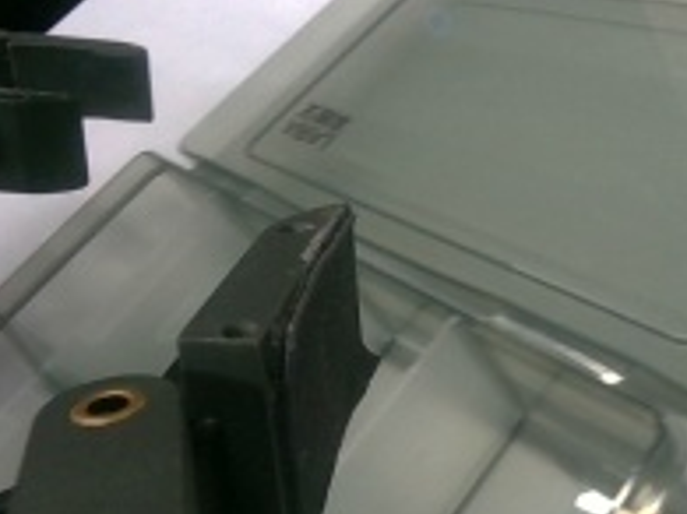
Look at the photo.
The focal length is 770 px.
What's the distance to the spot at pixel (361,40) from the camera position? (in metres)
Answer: 0.320 metres
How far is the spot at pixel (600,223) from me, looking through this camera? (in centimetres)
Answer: 19.5 centimetres
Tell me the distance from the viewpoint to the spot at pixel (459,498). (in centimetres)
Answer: 16.9 centimetres
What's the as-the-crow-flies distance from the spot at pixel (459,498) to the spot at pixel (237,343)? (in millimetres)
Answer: 110 millimetres
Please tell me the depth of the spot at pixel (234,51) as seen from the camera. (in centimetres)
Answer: 37.3 centimetres
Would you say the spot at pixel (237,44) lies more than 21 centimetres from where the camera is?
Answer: yes
